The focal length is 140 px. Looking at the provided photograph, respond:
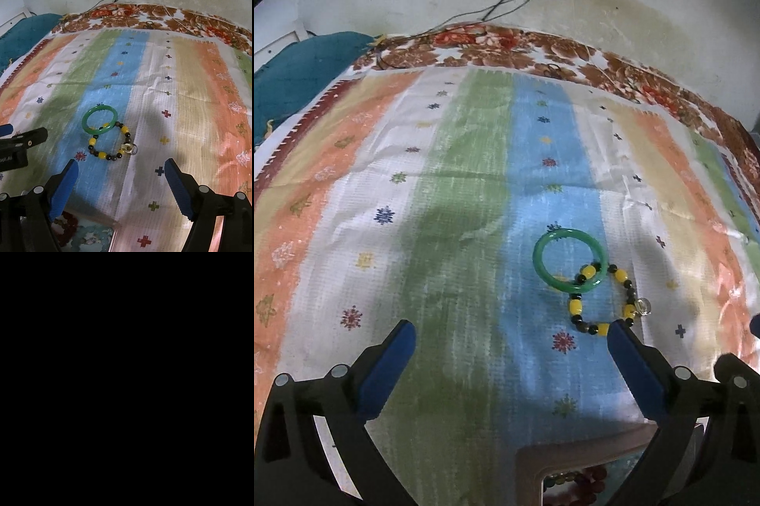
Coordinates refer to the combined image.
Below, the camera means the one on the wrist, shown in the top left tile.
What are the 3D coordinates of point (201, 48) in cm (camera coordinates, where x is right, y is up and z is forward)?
(29.6, 30.5, 42.8)

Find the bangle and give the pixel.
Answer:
(100, 122)

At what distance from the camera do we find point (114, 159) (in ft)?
0.750

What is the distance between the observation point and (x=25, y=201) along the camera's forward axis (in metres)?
0.060

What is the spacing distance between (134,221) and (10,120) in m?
0.393

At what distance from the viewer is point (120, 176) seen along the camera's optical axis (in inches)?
8.49

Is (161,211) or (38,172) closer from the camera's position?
(161,211)

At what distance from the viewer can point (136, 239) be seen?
15.3cm

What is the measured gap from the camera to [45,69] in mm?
410

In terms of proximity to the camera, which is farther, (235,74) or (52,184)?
(235,74)

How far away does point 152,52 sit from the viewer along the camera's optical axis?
1.309 ft

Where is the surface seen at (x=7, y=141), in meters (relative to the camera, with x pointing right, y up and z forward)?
(-0.108, -0.014, 0.093)

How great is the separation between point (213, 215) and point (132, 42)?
531 mm

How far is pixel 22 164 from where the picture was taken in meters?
0.092

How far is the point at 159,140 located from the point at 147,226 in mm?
146

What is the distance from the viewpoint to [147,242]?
14.7 centimetres

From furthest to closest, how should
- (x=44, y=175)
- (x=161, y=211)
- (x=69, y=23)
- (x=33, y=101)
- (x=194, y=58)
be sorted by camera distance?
(x=69, y=23) → (x=194, y=58) → (x=33, y=101) → (x=44, y=175) → (x=161, y=211)

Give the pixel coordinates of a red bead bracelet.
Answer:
(66,227)

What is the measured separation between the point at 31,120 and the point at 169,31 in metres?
0.638

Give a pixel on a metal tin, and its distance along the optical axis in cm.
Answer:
(90,240), 15.5 cm
